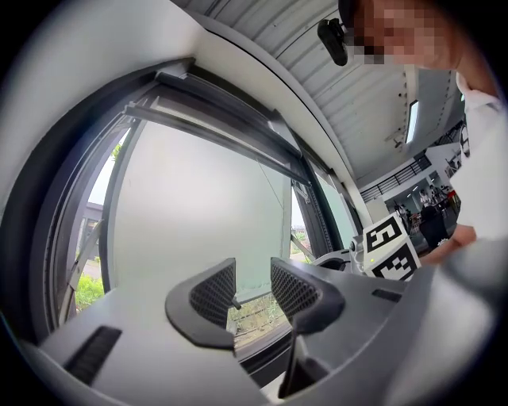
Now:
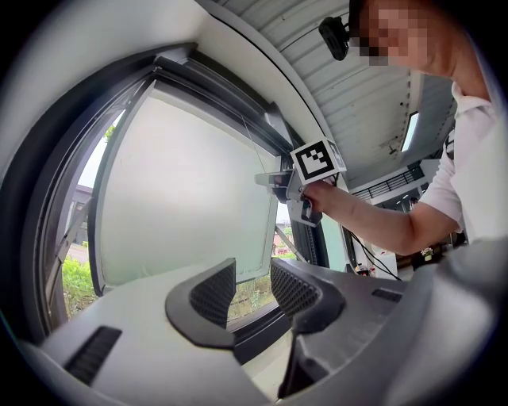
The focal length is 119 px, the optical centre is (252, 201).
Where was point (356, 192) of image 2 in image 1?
[366, 190]
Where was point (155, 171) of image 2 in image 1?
[164, 188]
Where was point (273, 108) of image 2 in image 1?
[276, 115]
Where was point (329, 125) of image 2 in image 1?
[332, 126]
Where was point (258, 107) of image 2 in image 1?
[261, 116]
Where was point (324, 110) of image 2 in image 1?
[325, 112]
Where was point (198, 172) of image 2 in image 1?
[208, 186]
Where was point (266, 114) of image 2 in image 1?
[269, 122]
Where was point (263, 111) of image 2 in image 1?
[266, 119]
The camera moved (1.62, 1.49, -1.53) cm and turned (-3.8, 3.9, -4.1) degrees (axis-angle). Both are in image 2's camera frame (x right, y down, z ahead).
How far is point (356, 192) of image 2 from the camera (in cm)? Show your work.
Same point in image 1: (366, 190)
Lens distortion: too large to triangulate
Depth by eye ≈ 363.8 cm
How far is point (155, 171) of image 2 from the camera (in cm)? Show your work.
Same point in image 1: (164, 188)
Lens distortion: too large to triangulate
Depth by eye ≈ 34.0 cm
